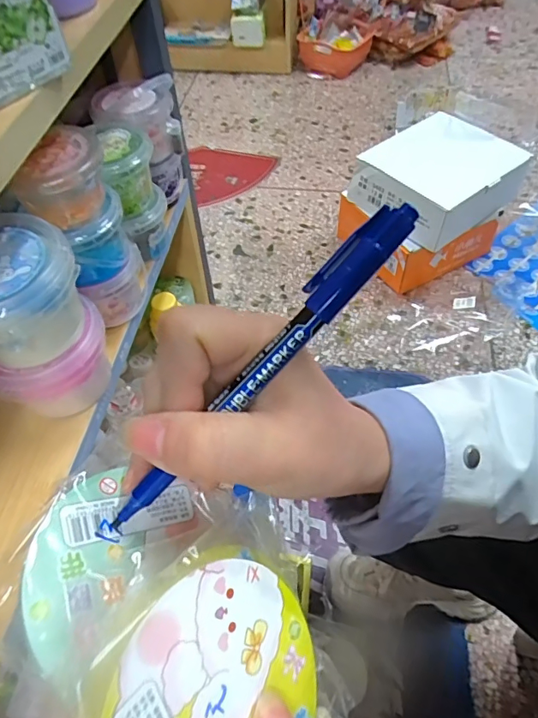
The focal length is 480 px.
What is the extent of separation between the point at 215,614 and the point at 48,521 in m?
0.066

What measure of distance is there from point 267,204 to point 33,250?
0.996 metres

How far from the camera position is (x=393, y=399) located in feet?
0.787

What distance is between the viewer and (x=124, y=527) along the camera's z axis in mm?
181

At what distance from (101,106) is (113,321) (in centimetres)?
25.3

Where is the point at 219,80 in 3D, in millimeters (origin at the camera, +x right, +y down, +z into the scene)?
(-166, -940, 1623)

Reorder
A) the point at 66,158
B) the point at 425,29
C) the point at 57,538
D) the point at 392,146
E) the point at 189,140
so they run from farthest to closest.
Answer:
1. the point at 425,29
2. the point at 189,140
3. the point at 392,146
4. the point at 66,158
5. the point at 57,538

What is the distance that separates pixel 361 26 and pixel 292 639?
6.191ft

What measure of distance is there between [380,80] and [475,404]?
165.3cm

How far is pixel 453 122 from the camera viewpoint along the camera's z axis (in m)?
1.064

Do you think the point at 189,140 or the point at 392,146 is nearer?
the point at 392,146

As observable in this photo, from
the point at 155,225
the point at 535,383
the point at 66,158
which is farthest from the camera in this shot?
the point at 155,225

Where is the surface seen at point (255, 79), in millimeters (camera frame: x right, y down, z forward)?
(-45, -945, 1627)

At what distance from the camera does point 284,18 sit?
1659 mm

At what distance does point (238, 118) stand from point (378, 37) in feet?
1.808

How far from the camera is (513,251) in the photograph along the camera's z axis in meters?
1.161

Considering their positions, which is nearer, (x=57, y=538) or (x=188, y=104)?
(x=57, y=538)

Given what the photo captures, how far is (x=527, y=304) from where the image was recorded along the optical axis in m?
1.058

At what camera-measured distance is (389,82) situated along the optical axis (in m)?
1.590

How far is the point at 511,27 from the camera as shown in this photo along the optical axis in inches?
71.44

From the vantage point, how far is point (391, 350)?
3.281 feet

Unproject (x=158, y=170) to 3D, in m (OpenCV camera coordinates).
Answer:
(-0.139, -0.236, 0.605)

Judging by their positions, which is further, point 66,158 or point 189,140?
point 189,140
